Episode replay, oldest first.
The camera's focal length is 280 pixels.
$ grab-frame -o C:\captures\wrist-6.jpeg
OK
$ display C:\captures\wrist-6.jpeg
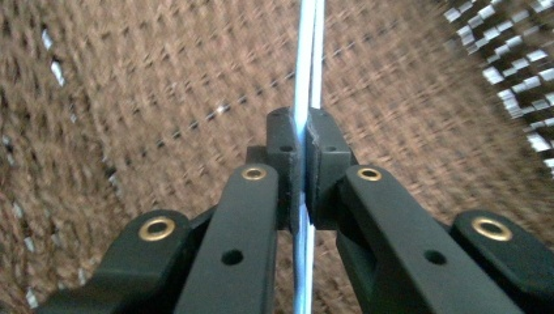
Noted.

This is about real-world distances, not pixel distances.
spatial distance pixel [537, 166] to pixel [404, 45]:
12cm
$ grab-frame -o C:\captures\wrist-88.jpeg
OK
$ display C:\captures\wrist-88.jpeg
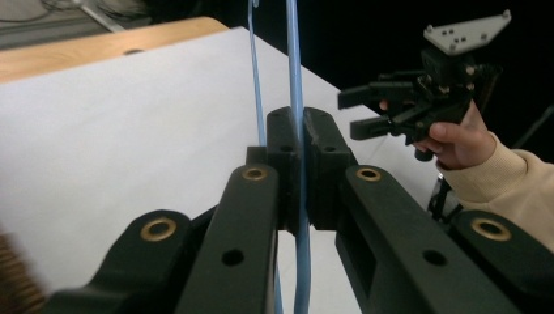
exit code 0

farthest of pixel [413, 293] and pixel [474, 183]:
Pixel [474, 183]
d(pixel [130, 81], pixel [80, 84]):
6cm
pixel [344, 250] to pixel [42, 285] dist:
25cm
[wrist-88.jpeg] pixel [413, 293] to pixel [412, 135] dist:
28cm
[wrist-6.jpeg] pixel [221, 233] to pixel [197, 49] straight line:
15cm
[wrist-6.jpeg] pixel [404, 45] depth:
19cm
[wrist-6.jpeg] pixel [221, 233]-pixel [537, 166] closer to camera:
Pixel [221, 233]
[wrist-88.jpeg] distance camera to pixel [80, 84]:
37cm
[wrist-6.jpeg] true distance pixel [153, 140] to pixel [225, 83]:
6cm
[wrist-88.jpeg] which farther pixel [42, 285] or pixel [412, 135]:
Pixel [412, 135]
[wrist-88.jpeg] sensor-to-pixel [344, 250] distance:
9cm
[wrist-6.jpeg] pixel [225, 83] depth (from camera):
18cm
